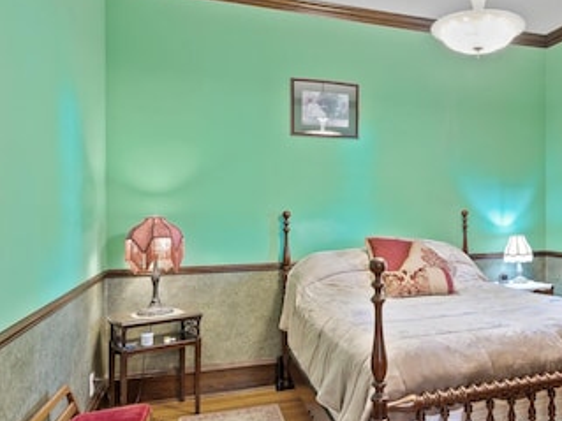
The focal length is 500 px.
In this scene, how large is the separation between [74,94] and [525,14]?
3451 millimetres

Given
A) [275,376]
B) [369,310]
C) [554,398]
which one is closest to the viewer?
[554,398]

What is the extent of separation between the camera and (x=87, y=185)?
3299 millimetres

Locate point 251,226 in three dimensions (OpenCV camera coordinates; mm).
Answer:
(-194, 123, 3974)

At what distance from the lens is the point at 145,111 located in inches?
153

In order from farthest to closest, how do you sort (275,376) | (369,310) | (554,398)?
(275,376), (369,310), (554,398)

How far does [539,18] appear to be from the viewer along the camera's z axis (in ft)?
13.1

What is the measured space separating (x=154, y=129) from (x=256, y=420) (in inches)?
84.2

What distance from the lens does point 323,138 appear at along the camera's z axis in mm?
4057

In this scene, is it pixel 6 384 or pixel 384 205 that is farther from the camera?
pixel 384 205

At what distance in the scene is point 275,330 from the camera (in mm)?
3953

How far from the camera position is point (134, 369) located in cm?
380

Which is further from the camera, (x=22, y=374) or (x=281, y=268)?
(x=281, y=268)

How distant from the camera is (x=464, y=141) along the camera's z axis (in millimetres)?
4271

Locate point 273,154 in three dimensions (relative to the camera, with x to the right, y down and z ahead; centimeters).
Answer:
(-2, -44, 401)

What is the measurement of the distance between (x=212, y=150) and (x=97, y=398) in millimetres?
1823

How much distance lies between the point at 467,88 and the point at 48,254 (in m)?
3.48

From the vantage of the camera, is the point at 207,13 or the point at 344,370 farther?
the point at 207,13

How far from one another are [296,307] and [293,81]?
5.86 feet

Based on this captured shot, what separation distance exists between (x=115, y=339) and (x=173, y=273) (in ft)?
1.85

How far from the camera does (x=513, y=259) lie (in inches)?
155

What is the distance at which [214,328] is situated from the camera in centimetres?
390

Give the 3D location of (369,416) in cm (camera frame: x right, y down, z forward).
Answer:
(33, 75, 178)
